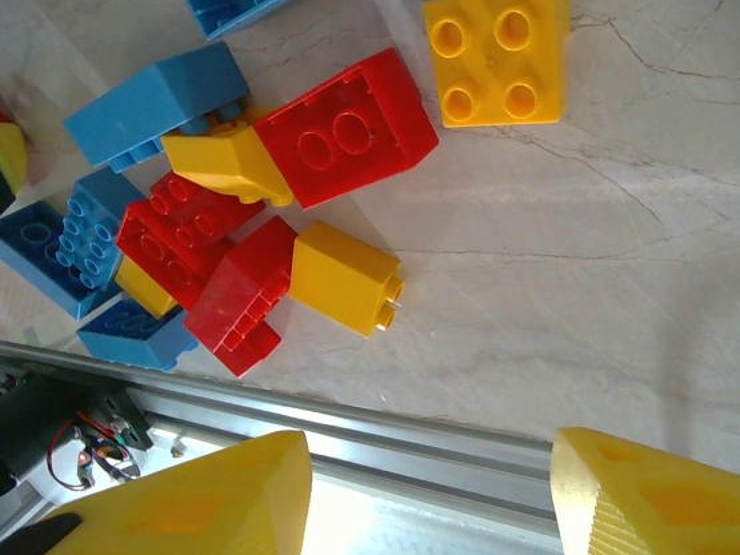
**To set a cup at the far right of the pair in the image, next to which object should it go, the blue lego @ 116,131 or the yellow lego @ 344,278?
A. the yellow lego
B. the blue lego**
A

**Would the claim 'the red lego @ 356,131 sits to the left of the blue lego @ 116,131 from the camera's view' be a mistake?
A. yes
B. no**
A

